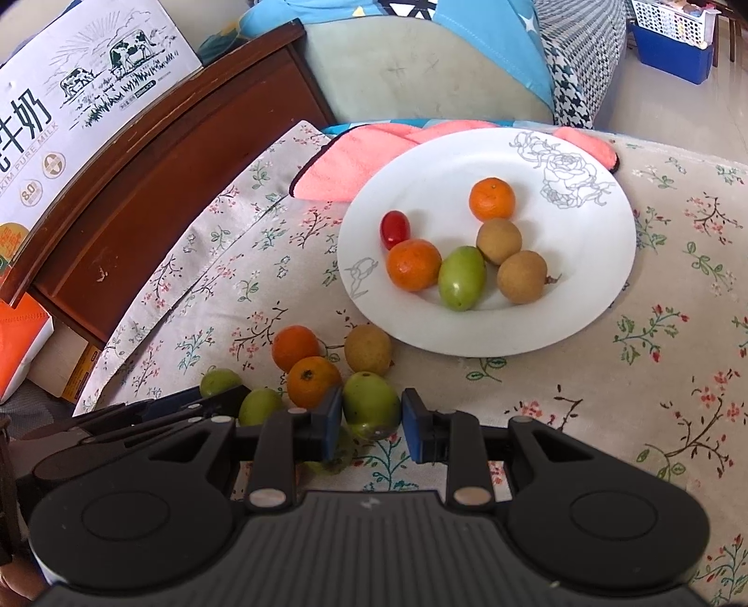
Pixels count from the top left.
Teleop here, how wide is the green fruit at x=462, y=278 so I can set the jaws (centimetres)?
=> 2.6
What is the depth value of the brown fruit at x=368, y=349 (centimetres)?
=> 18.1
Given the white plate at x=585, y=299 and the red tomato at x=395, y=229, return the one farther from the camera.
=> red tomato
Is the green fruit at x=462, y=278 or is the pink towel at x=346, y=164 the farther one from the camera?
=> pink towel
